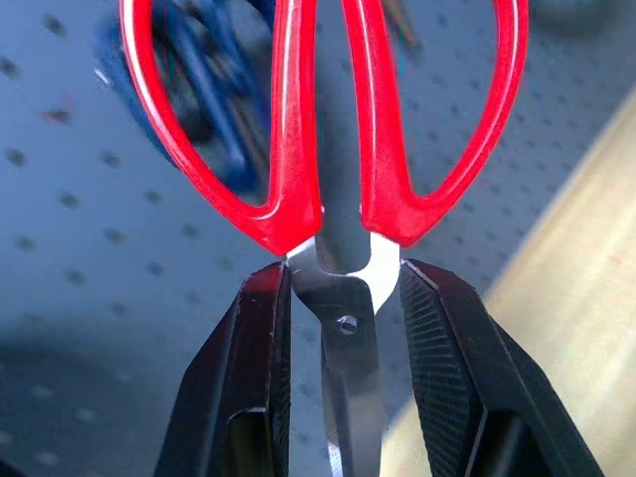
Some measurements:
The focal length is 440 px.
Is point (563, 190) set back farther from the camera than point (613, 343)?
yes
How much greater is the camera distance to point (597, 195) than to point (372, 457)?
Point (597, 195) is 0.236 m farther back.
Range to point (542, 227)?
Looks like 0.342 m.
